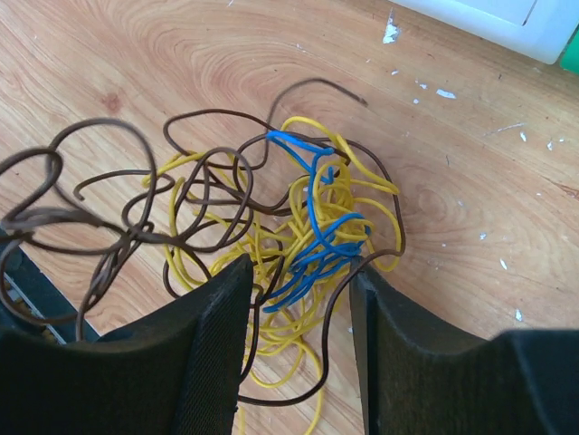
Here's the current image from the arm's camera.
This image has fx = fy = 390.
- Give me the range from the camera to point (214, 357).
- 8.4 cm
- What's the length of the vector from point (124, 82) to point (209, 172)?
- 9.9 cm
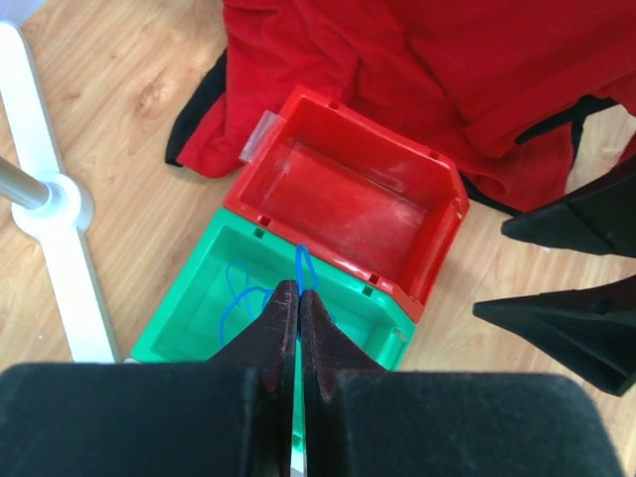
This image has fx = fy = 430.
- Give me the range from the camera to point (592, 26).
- 27.3 cm
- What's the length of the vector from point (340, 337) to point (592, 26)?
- 28.7 cm
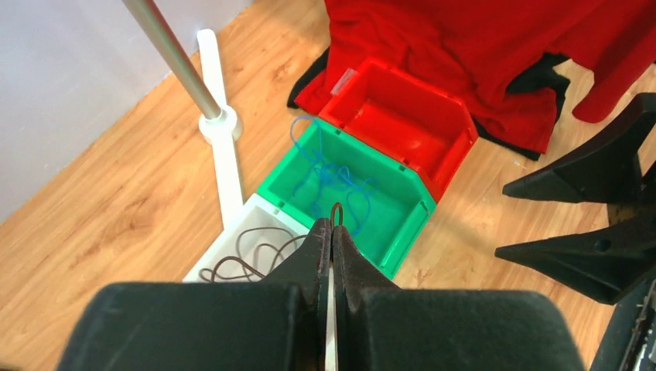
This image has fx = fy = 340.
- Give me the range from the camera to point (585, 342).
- 37.8 cm
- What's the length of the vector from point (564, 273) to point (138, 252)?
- 46.8 cm
